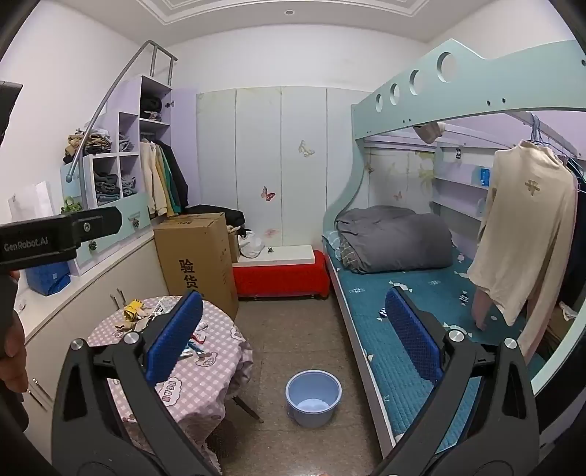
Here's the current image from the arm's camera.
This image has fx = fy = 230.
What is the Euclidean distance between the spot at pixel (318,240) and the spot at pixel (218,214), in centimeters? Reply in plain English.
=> Straight-line distance, the spot at pixel (318,240) to the spot at pixel (218,214): 98.0 centimeters.
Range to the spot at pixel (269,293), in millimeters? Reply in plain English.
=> The spot at pixel (269,293) lies at roughly 1858 millimeters from the camera.
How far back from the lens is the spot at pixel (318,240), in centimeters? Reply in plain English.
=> The camera sees the spot at pixel (318,240) at a depth of 213.1 centimeters.
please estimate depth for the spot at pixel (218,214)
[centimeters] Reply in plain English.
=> The distance between the lens and the spot at pixel (218,214) is 156.9 centimeters.
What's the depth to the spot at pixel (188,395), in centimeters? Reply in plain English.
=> Measured from the camera, the spot at pixel (188,395) is 37.6 centimeters away.
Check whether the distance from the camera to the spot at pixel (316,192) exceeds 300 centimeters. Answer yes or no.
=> No
